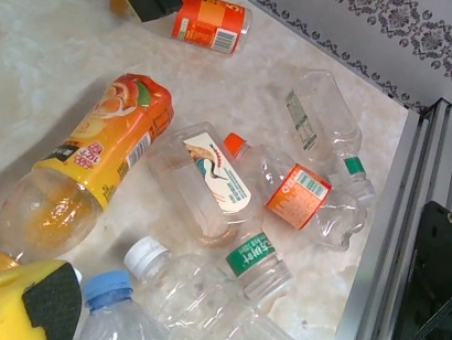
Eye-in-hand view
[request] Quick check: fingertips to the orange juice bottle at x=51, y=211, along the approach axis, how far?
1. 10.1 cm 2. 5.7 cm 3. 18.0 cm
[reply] 3.
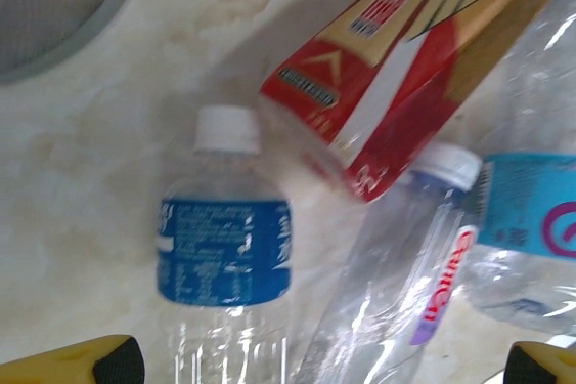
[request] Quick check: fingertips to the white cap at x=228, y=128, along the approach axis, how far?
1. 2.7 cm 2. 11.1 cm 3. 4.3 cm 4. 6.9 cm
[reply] 2.
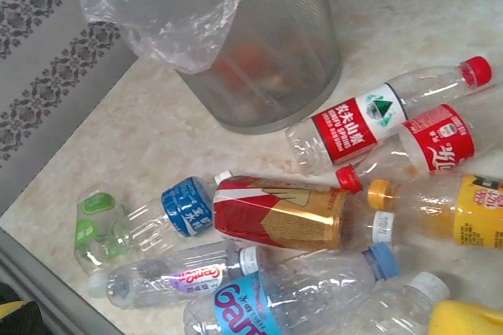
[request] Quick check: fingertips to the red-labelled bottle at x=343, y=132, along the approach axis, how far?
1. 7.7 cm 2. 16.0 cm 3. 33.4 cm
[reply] 3.
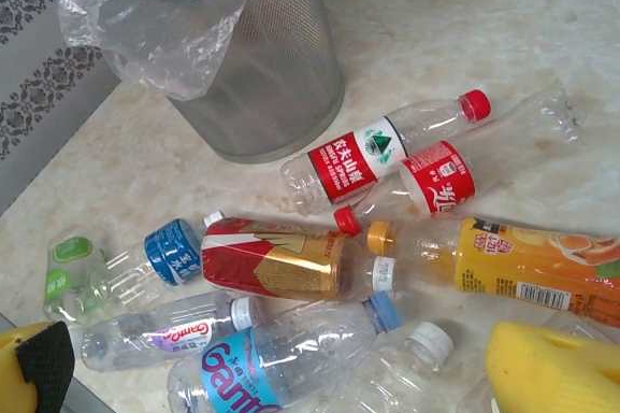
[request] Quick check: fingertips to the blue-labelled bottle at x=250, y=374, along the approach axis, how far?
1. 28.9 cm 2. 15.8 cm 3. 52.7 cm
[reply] 2.
